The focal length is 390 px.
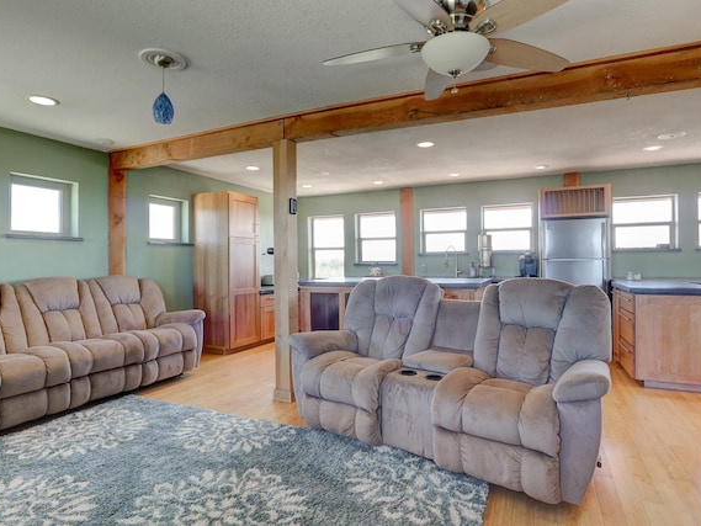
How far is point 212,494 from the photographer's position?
203 centimetres

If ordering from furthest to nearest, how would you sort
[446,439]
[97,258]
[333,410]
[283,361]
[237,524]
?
[97,258] > [283,361] > [333,410] > [446,439] > [237,524]

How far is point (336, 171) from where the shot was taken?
5541 mm

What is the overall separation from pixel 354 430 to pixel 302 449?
0.35 m

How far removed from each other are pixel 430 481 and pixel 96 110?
374 centimetres

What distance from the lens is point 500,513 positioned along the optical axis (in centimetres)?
188

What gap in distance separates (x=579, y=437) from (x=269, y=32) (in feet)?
8.56

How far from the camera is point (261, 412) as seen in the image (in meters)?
3.19

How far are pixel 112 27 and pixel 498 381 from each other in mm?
2920

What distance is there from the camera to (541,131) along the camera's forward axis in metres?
3.83

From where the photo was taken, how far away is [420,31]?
2.15m

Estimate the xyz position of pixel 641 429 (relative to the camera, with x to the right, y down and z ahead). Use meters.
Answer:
(2.08, 1.19, 2.76)

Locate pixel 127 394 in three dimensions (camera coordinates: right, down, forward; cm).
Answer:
(-205, 121, 365)

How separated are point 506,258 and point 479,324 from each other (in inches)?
151

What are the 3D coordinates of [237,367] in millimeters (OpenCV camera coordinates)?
(-1306, 1212, 4560)

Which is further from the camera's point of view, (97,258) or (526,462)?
(97,258)

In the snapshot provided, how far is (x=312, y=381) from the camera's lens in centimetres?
267

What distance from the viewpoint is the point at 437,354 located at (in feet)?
8.85

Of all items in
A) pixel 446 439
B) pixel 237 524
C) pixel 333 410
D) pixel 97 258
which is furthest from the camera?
pixel 97 258

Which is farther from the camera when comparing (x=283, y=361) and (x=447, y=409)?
(x=283, y=361)

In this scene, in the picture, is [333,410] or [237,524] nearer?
[237,524]

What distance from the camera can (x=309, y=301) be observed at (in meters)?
4.75

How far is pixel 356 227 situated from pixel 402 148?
2.91m
